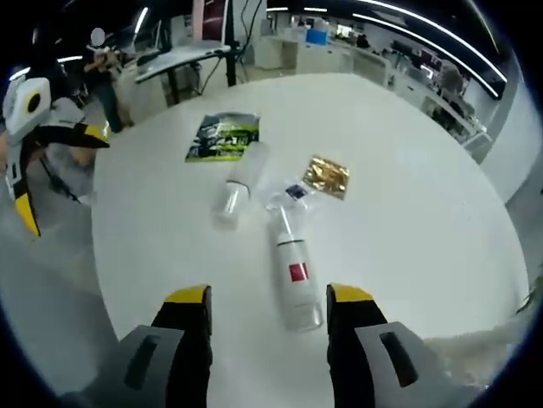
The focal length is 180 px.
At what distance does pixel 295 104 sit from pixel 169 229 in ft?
1.270

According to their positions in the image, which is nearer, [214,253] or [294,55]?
[214,253]

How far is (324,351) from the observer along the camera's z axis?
0.424 ft

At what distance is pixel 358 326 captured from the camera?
0.060 m

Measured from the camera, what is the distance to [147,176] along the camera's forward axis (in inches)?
9.66

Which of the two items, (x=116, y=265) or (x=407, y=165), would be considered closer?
(x=116, y=265)

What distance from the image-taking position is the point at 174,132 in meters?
0.315

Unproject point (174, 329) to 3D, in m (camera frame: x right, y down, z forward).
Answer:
(-0.041, 0.053, 0.056)

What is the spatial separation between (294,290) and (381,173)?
251mm

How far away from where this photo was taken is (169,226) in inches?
7.83

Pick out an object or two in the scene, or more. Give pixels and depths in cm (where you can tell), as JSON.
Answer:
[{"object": "red label", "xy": [298, 271], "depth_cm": 14.9}, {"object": "clear bottle", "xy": [239, 184]}]

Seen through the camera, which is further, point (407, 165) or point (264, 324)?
point (407, 165)

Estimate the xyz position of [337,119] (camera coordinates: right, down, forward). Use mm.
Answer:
(152, -195, 370)

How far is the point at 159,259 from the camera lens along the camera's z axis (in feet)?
0.569

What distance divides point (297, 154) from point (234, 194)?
13.3cm

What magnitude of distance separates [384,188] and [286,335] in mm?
251

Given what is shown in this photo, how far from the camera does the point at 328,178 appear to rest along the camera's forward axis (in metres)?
0.254

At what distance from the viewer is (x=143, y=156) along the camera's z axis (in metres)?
0.274
